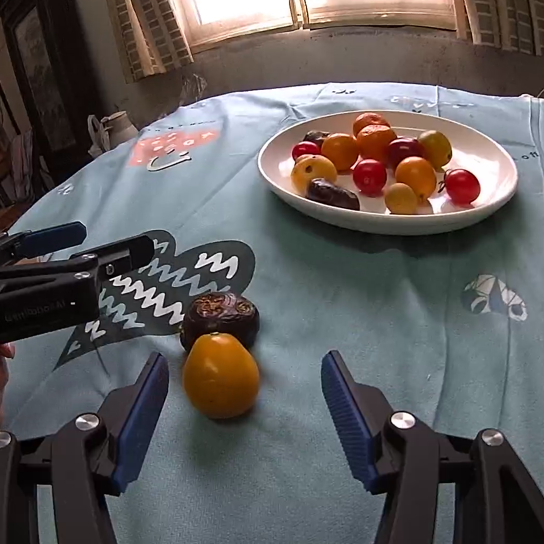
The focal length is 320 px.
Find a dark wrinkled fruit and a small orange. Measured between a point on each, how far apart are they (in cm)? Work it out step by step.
Dark wrinkled fruit: pixel (217, 311), depth ≈ 18.1 cm
Small orange: pixel (340, 147), depth ≈ 28.4 cm
Offset in the image plane ≈ 17.7 cm
Depth offset = 28.4 − 18.1 = 10.3 cm
Distance = √(offset in the image plane² + depth offset²) = √(17.7² + 10.3²) = 20.5 cm
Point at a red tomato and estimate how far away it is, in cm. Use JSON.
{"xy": [462, 185], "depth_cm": 21.0}
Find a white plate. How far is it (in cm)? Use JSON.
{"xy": [477, 152], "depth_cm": 25.8}
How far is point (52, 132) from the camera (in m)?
1.49
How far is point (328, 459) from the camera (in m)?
0.12
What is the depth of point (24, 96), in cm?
139.6
